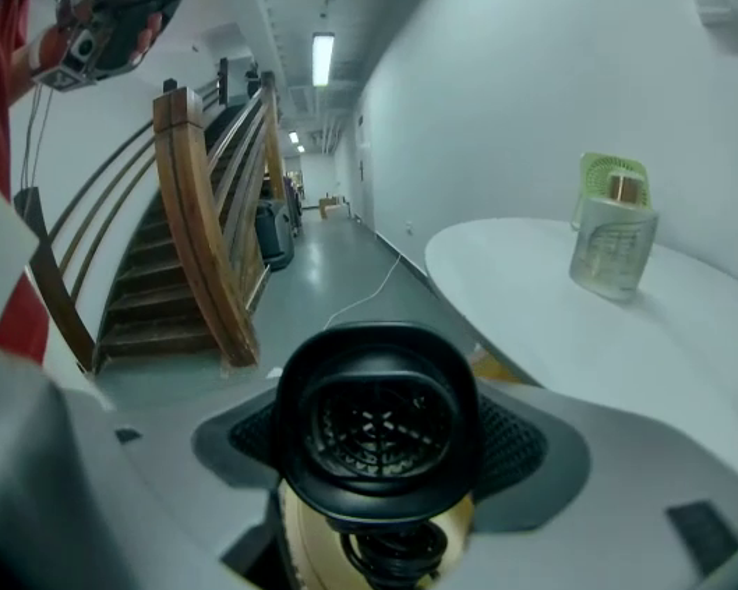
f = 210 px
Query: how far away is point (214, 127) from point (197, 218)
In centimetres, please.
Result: 348.4 centimetres
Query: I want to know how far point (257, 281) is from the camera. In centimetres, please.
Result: 162.8 centimetres
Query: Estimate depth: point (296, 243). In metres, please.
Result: 2.854 metres
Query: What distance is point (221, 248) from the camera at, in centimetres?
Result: 81.6 centimetres
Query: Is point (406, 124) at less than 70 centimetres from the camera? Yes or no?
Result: no
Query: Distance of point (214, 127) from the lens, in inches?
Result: 92.4 inches
